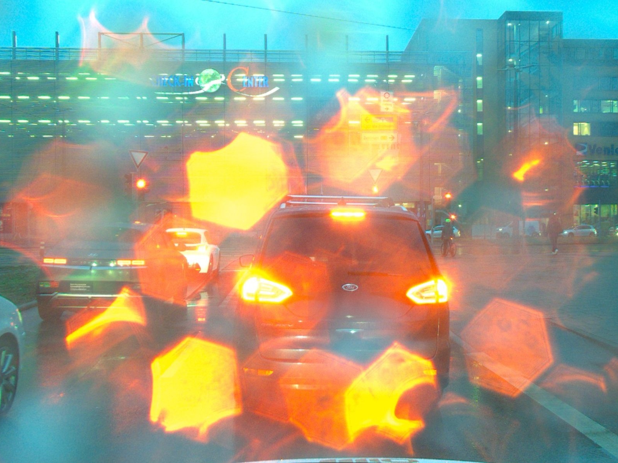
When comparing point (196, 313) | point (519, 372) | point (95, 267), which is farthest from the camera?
point (196, 313)

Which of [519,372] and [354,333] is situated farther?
[519,372]

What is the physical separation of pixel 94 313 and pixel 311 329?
20.2ft

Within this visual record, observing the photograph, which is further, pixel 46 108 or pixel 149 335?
pixel 46 108

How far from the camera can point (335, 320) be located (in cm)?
465

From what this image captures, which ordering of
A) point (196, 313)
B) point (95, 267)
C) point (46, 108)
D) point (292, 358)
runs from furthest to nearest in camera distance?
1. point (46, 108)
2. point (196, 313)
3. point (95, 267)
4. point (292, 358)

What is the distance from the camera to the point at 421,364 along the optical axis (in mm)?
4639

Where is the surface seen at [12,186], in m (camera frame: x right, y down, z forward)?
(-37.90, -5.42, 81.45)

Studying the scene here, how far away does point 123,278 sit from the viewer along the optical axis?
32.4 feet

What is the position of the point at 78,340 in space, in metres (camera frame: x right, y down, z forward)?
(-3.52, 1.59, 9.73)

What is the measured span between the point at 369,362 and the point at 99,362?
6.31 metres

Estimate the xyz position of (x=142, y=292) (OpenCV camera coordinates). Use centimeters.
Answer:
(-261, 91, 993)

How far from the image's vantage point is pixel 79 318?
9.70 m

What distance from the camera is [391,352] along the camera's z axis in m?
4.64

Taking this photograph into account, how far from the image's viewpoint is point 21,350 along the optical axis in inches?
202

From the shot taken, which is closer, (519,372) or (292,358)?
(292,358)

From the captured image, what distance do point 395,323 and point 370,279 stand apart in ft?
1.23

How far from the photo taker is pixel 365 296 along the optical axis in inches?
184

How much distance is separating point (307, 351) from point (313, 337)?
4.5 inches

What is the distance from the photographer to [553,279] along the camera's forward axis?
15446 mm

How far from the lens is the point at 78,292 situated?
385 inches

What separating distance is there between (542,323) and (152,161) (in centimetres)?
1953

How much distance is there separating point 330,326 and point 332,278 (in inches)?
13.6
